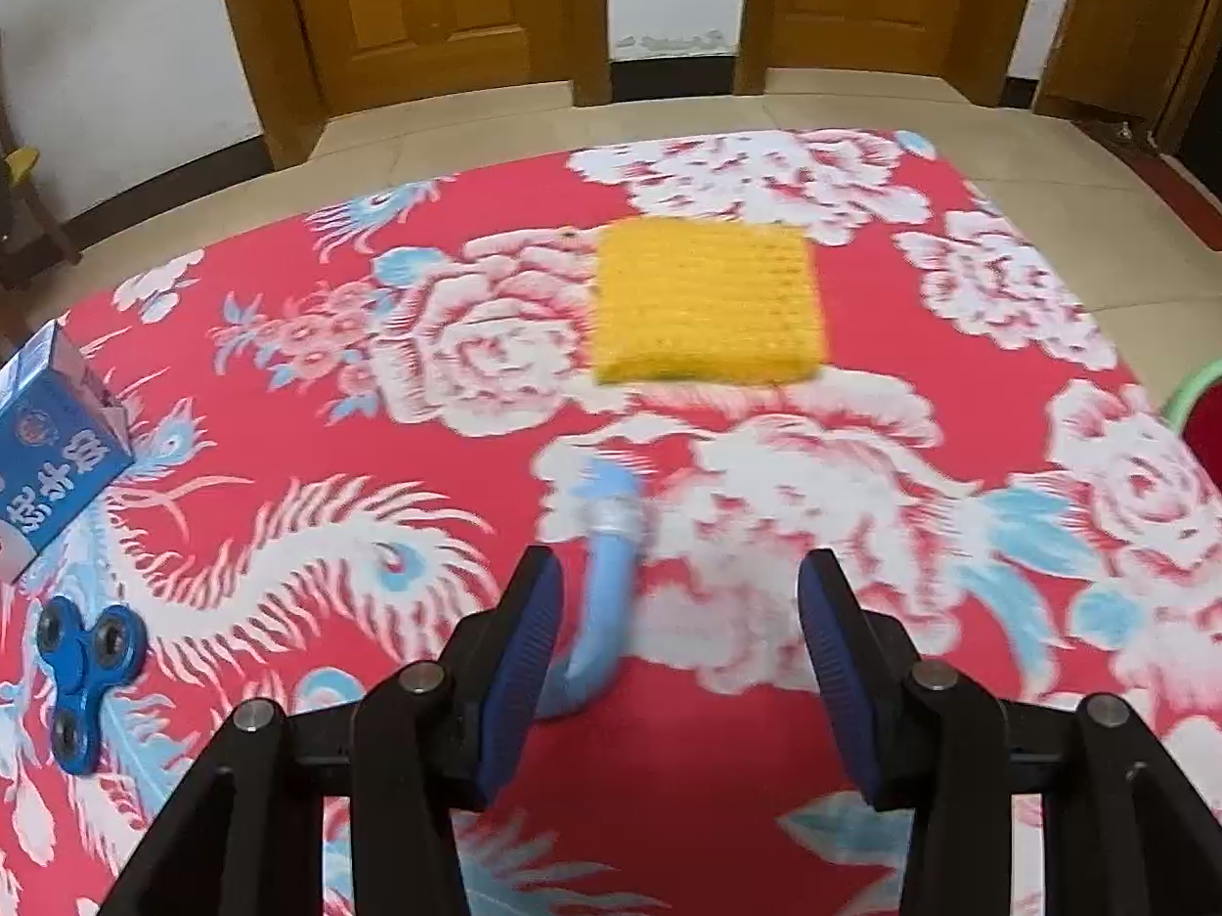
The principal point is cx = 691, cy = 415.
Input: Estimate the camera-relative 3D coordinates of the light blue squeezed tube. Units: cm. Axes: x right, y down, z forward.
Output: (-2.0, 2.2, 15.6)
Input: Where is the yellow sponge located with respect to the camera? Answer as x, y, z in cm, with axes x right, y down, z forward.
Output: (0.7, -3.8, 20.9)
